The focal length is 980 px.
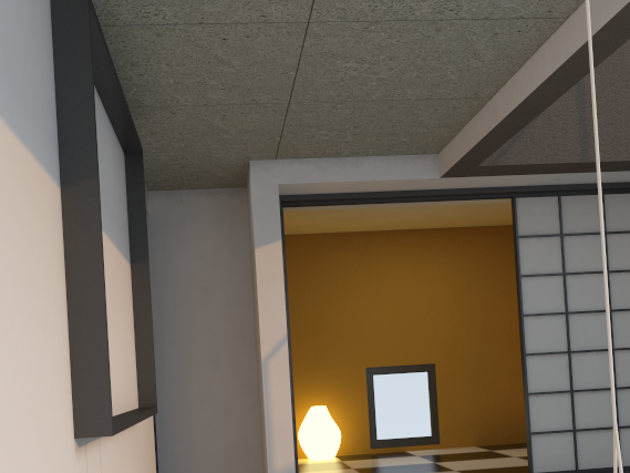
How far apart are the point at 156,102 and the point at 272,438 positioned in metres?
2.14

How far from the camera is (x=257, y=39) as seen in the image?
3855 millimetres

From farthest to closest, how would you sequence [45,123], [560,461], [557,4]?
[560,461]
[557,4]
[45,123]

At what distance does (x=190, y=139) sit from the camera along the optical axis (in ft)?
17.4

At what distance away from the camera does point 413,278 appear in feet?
29.9

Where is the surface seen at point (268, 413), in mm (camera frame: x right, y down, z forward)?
(-276, 1044, 5704)

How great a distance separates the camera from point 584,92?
5838 millimetres

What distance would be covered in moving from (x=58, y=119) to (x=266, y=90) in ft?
5.81

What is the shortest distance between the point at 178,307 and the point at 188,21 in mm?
3204

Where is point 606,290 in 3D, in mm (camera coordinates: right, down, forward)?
(636, 118, 2123)

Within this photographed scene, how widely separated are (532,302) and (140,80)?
325cm

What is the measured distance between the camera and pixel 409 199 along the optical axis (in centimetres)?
642

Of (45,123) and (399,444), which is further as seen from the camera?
(399,444)

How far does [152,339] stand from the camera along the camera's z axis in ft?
15.3

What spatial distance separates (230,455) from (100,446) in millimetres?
3264

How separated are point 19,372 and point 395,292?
7.17m

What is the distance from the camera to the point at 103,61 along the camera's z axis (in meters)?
3.45

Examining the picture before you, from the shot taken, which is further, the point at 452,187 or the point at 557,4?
the point at 452,187

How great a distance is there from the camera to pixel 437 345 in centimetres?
905

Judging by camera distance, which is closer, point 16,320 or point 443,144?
point 16,320

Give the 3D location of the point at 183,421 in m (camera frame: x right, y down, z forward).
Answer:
(-0.88, 1.23, 6.45)

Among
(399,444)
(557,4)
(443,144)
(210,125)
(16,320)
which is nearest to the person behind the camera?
(16,320)

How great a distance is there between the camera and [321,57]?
4105mm
